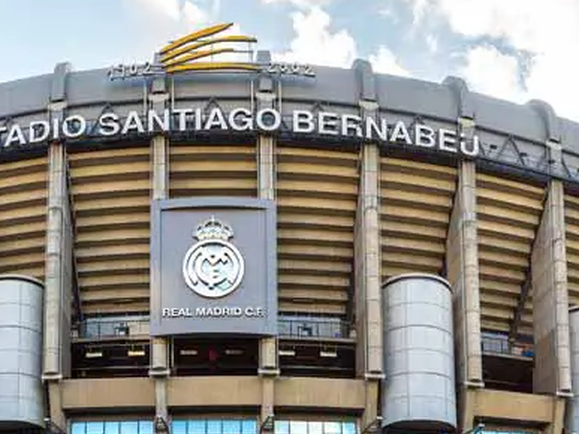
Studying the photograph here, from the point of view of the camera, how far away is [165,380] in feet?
198

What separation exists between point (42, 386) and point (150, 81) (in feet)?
45.8

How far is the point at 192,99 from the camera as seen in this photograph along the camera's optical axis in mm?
65148

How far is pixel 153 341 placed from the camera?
6075 cm

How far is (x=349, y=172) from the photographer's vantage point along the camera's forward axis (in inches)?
2566

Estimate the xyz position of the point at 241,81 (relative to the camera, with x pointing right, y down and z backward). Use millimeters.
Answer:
(-2058, -5815, -65761)

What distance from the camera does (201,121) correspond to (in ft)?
207

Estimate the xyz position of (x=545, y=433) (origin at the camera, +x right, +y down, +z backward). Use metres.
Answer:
(10.73, 9.08, -64.92)

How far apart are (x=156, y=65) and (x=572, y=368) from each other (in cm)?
2195

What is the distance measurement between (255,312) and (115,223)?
8.11 meters

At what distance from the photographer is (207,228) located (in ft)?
203

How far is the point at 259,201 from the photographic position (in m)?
62.7

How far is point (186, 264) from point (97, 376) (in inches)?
347

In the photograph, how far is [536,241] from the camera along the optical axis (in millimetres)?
69292

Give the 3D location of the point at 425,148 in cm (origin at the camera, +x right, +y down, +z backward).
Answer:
(572, -287, -6490)

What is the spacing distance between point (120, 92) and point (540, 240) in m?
19.7

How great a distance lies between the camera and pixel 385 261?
68.0m

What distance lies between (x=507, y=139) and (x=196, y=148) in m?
14.1
